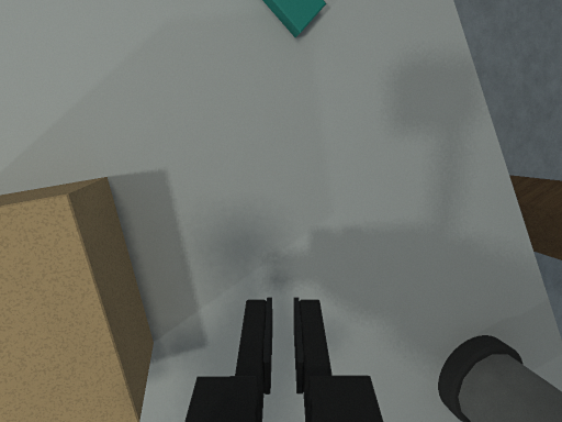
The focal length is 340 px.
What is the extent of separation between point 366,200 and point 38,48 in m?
0.247

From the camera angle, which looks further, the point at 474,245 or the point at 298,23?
the point at 474,245

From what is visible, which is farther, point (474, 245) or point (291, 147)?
point (474, 245)

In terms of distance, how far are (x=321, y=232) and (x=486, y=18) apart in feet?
4.427

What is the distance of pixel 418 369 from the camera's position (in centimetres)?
33.4

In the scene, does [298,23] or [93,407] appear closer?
[93,407]

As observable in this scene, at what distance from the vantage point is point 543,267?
59.61 inches

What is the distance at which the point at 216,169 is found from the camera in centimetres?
24.5

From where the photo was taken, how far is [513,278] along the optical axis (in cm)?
34.2

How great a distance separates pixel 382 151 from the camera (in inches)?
10.87

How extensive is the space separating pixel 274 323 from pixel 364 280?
8.7 cm

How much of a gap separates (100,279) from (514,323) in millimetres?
394

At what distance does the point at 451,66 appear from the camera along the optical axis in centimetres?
27.7

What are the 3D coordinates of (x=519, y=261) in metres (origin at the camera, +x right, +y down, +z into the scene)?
(0.241, 0.050, 0.340)

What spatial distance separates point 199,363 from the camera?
10.69 inches

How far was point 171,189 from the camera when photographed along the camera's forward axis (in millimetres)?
239

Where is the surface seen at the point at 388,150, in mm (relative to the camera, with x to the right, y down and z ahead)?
(88, -50, 277)
